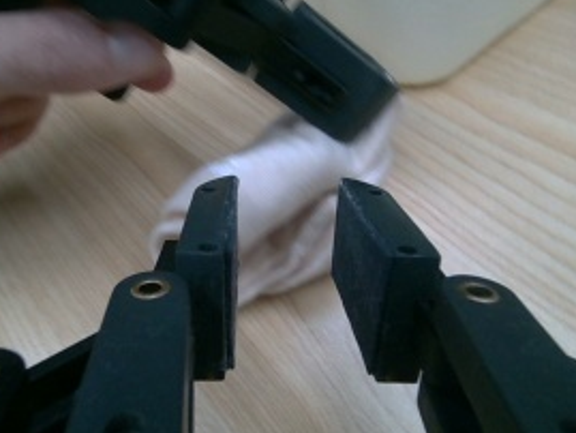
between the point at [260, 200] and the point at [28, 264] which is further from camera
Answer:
The point at [28, 264].
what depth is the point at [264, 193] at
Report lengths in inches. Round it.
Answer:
5 inches.
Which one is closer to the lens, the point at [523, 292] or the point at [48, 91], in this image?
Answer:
The point at [48, 91].
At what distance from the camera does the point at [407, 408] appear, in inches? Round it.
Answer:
5 inches.
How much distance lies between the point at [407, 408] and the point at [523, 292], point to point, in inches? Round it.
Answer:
2 inches.
